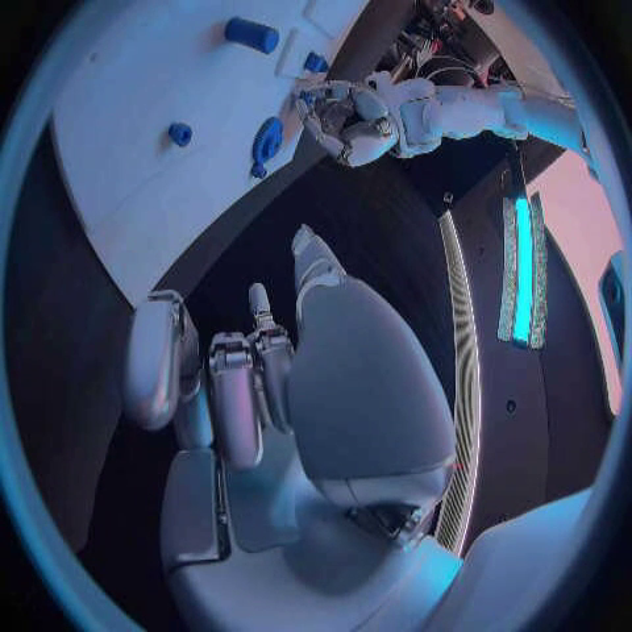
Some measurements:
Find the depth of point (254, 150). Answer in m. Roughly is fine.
0.20 metres
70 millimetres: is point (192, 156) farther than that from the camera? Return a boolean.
true
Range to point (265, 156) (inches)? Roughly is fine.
9 inches
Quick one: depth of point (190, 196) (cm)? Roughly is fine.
15 centimetres
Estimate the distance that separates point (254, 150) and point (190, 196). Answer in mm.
111 millimetres
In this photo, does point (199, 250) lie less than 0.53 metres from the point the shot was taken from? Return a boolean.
true
